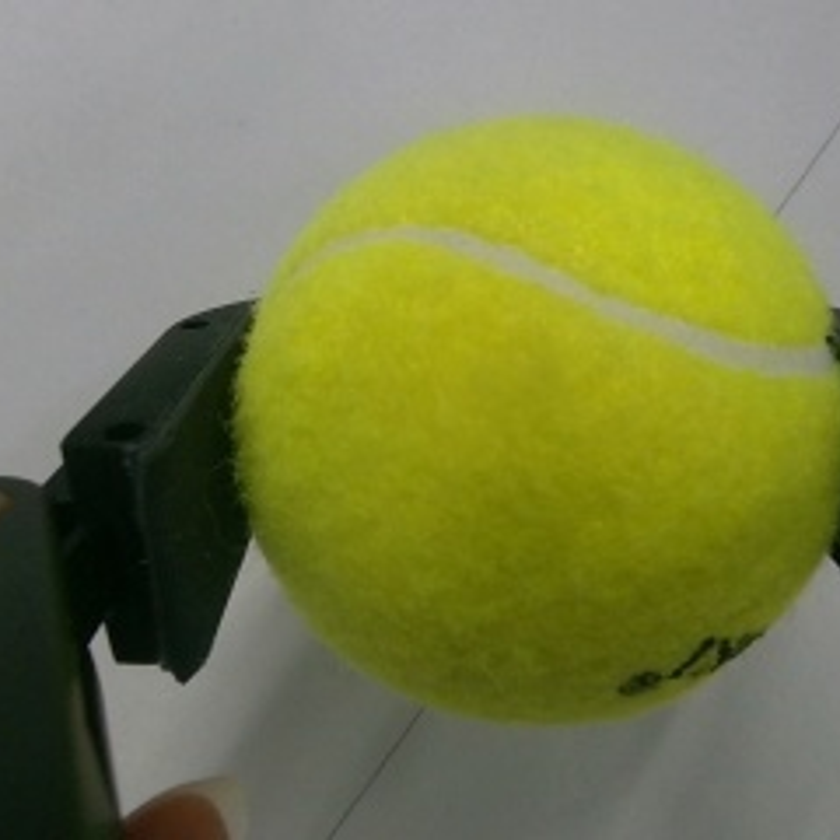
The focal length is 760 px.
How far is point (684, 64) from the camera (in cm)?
16.7
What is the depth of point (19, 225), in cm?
14.2
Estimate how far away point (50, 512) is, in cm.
7.5
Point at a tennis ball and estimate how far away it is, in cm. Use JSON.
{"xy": [544, 400], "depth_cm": 6.9}
